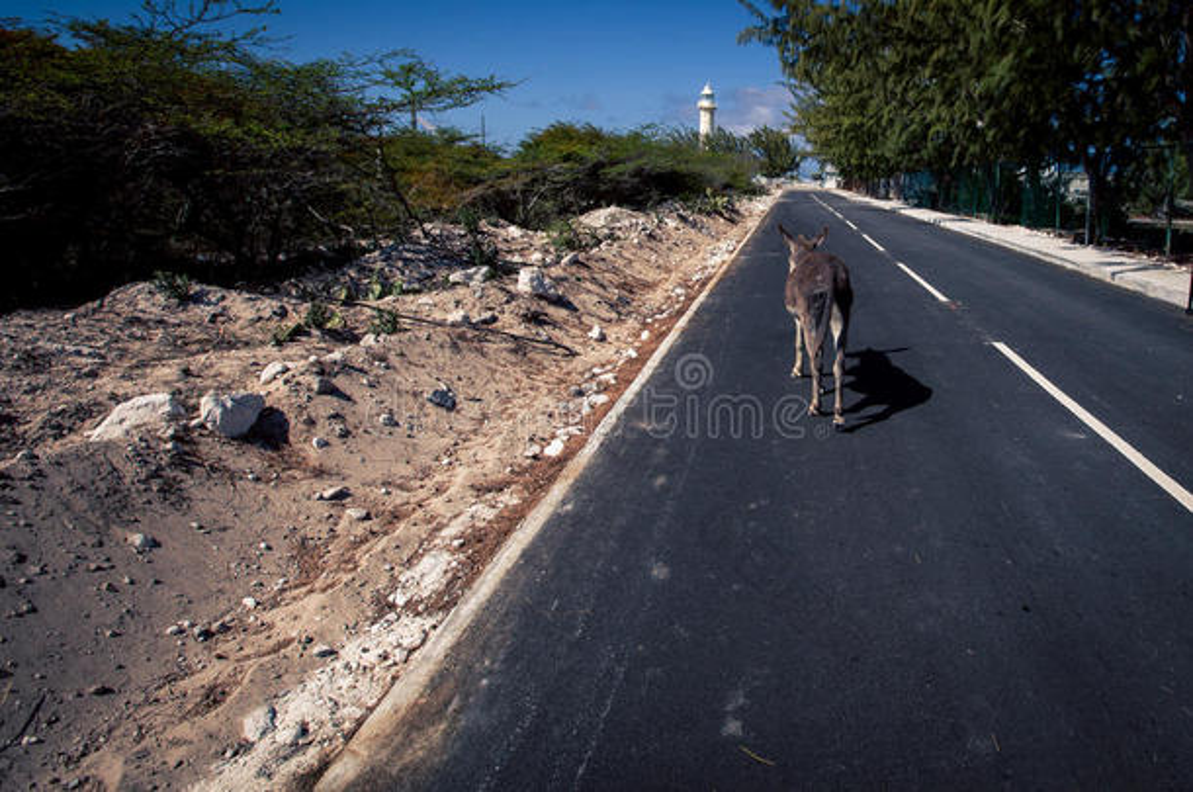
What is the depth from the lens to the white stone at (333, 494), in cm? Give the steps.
Edges: (315, 495), (351, 492)
Real size across the view ≈ 25.2 cm
Size in pixels = √((351 − 315)² + (495 − 492)²) = 36 px
Focal length ≈ 660 px
Distance from the camera = focal length × real size / size in pixels = 660 × 25.2 / 36 = 462.0 cm
